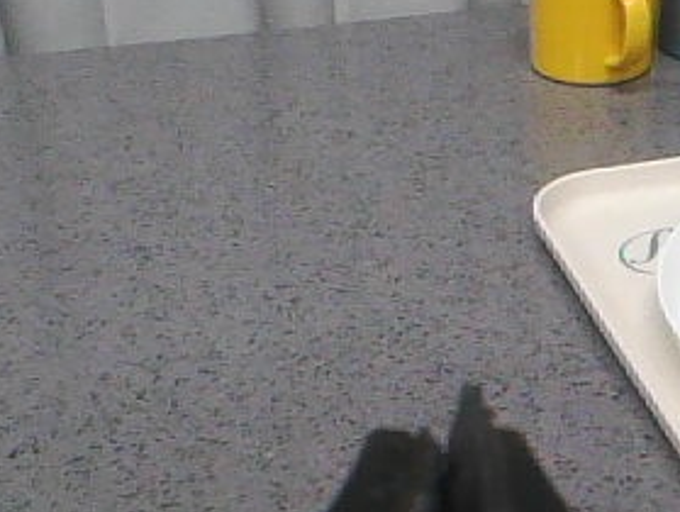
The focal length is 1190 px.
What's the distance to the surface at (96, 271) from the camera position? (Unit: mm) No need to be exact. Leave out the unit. 492
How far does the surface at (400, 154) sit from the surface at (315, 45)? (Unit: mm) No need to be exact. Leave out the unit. 163
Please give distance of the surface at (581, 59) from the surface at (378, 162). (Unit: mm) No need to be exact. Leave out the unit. 138
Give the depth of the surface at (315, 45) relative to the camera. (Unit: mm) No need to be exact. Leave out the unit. 709
